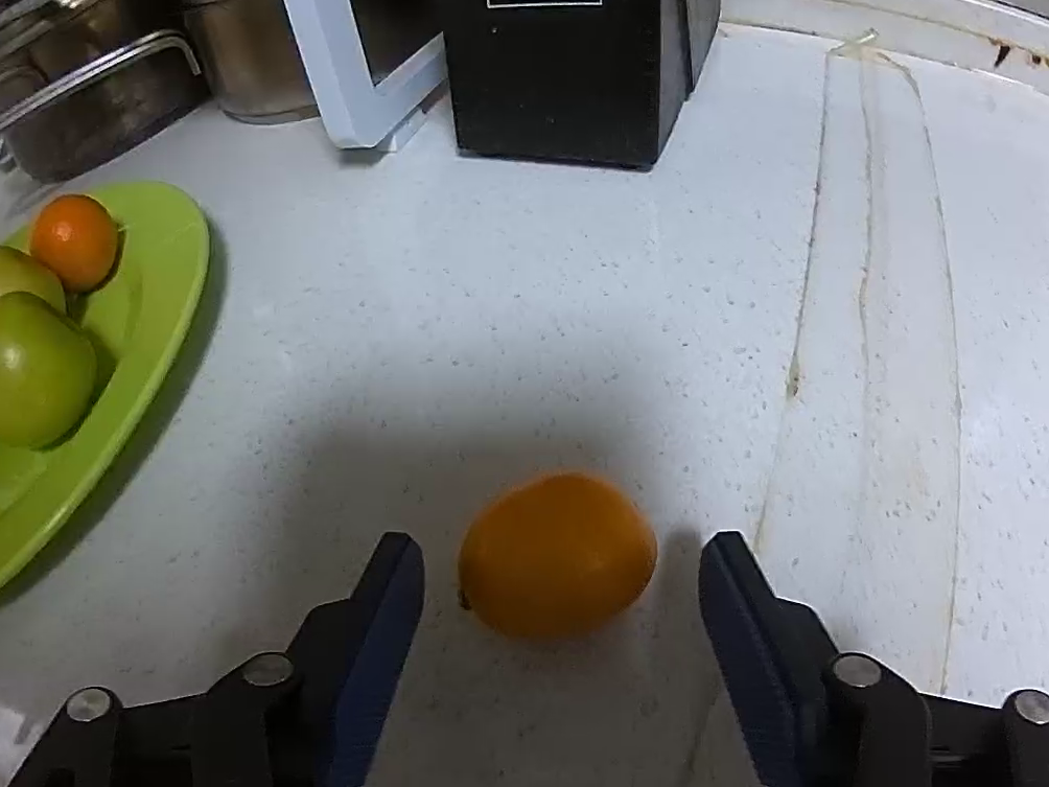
**In screen terms, is the black knife block near [589, 46] up or down from the round lime-green plastic plate near [154, 292]?**
Up

**Looking at this image, is the orange near [554, 556] placed to the right or the left of the round lime-green plastic plate near [154, 292]?**
Right

**To land on the orange near [554, 556], should the round lime-green plastic plate near [154, 292] move up or down on screen?**
Down

